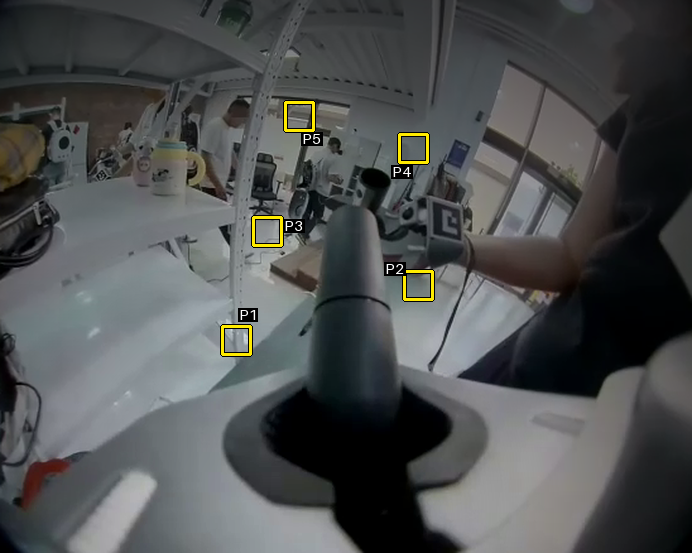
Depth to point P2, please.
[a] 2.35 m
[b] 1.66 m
a
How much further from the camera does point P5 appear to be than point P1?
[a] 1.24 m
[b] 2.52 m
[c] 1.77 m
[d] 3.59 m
b
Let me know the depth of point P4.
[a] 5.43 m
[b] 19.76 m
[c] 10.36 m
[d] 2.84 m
d
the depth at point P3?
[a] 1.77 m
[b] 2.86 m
b
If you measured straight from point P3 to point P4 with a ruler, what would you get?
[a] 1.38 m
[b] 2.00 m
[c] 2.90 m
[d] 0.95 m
c
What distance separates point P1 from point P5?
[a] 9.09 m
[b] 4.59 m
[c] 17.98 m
b
